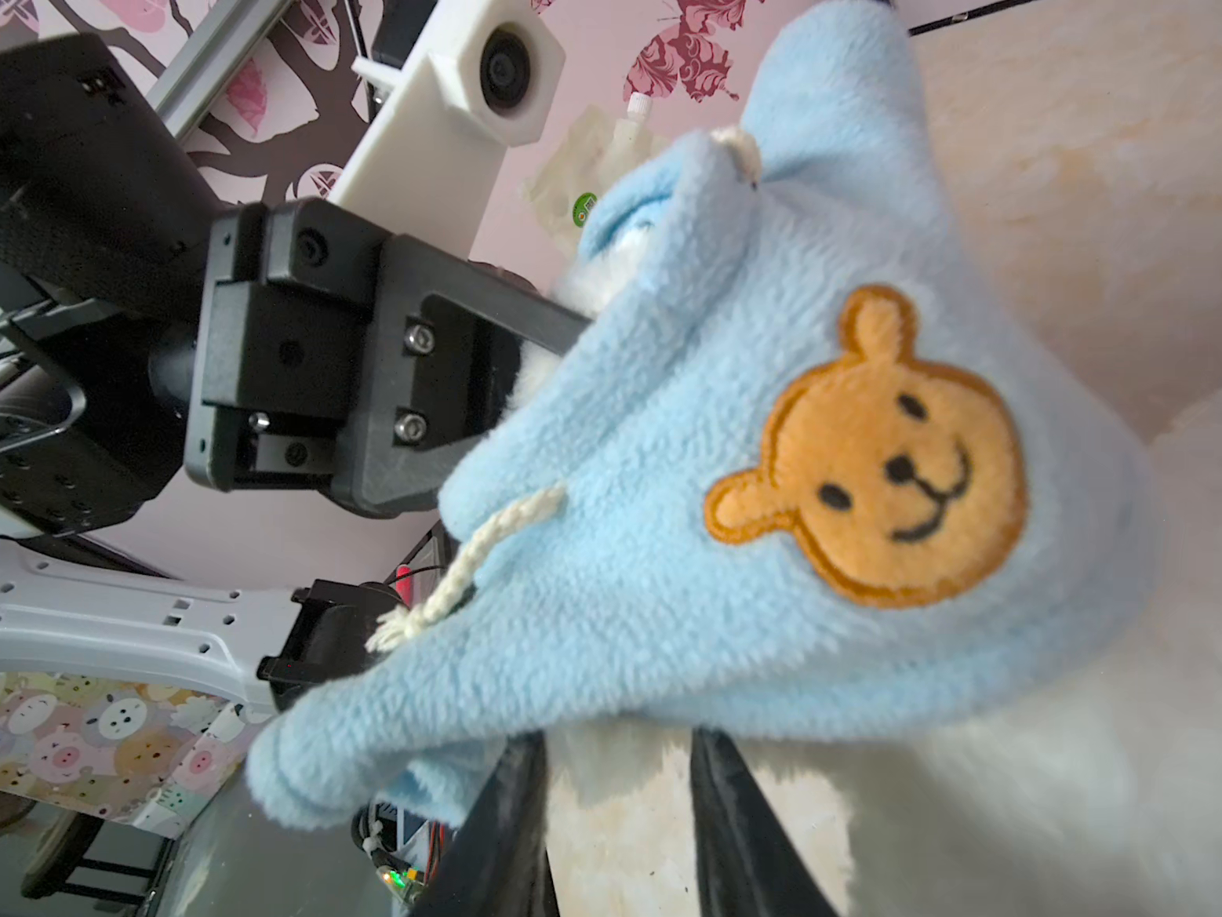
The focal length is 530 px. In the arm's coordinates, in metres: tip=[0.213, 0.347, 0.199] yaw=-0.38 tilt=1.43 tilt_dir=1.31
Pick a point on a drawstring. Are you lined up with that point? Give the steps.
Drawstring: pixel (529, 511)
Spot straight below the gripper: (608, 748)
Error right in the image ≈ 0.015 m (measured in the arm's xy plane; from this camera angle, the point appears left of the landing spot)
Error up in the image ≈ 0.016 m
Image right, in the arm's axes = (cos(yaw), sin(yaw)) = (cos(-0.38), sin(-0.38)) = (0.929, -0.371)
Image up, in the arm's axes = (-sin(yaw), cos(yaw)) = (0.371, 0.929)
Move = error right * image right + error up * image up = 0.015 * (0.929, -0.371) + 0.016 * (0.371, 0.929) = (0.020, 0.009) m
New position = tip + move = (0.213, 0.347) + (0.020, 0.009) = (0.233, 0.356) m
Distance to move = sqrt(0.020^2 + 0.009^2) = 0.022 m
Lined up (within 0.02 m)? 0.022 >= 0.02, so no
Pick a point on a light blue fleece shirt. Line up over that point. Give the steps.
Light blue fleece shirt: pixel (848, 537)
Spot straight below the gripper: (608, 748)
Error right in the image ≈ 0.054 m
Error up in the image ≈ 0.002 m
Image right, in the arm's axes = (cos(yaw), sin(yaw)) = (cos(-0.38), sin(-0.38)) = (0.929, -0.371)
Image up, in the arm's axes = (-sin(yaw), cos(yaw)) = (0.371, 0.929)
Move = error right * image right + error up * image up = 0.054 * (0.929, -0.371) + 0.002 * (0.371, 0.929) = (0.051, -0.018) m
New position = tip + move = (0.213, 0.347) + (0.051, -0.018) = (0.264, 0.329) m
Distance to move = sqrt(0.051^2 + (-0.018)^2) = 0.054 m
Already lined up (within 0.02 m)? 0.054 >= 0.02, so no
